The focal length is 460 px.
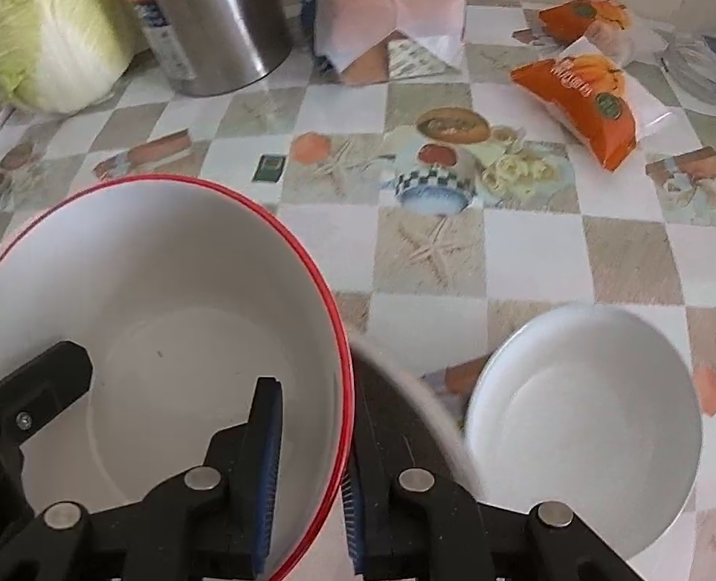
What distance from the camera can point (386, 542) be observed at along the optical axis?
2.67 inches

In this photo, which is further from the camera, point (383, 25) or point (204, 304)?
point (383, 25)

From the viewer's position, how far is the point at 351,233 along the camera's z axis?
0.280 m

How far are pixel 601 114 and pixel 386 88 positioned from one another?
16.6 cm

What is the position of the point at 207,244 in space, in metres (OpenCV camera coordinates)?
(-0.043, -0.013, 0.125)

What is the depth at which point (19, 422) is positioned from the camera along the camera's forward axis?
9.5 centimetres

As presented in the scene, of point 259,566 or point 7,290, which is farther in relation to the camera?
point 7,290

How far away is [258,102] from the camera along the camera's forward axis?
34.6cm

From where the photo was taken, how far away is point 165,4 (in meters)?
0.275

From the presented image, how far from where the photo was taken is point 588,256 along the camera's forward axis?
0.837 ft

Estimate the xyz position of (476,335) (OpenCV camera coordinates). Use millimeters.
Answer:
(65, 25, 244)

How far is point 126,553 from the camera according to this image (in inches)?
2.37

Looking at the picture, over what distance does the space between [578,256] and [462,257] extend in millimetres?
74

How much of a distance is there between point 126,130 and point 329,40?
206mm

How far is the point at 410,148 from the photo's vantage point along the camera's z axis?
30.4 centimetres

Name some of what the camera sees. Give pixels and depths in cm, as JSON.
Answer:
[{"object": "round white bowl", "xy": [584, 417], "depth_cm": 19.4}]

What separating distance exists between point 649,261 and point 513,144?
12.4 centimetres

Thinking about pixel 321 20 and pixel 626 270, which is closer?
pixel 626 270
